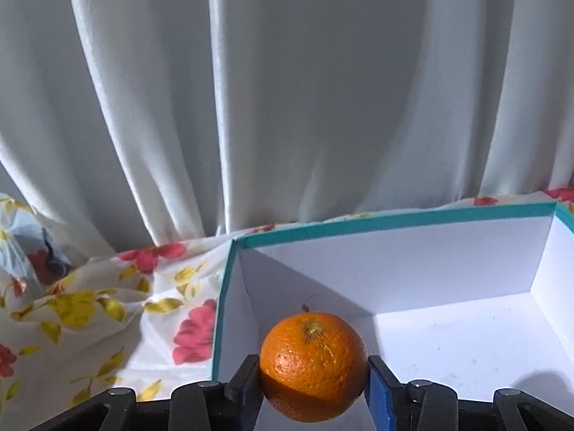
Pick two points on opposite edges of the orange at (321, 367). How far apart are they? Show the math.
Physical size ≈ 3.6 cm
Edge pixels: (259, 367), (368, 367)
Size in the image = 368 - 259 = 109 px
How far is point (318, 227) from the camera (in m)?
0.31
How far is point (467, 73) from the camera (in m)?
0.41
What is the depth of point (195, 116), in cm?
39.8
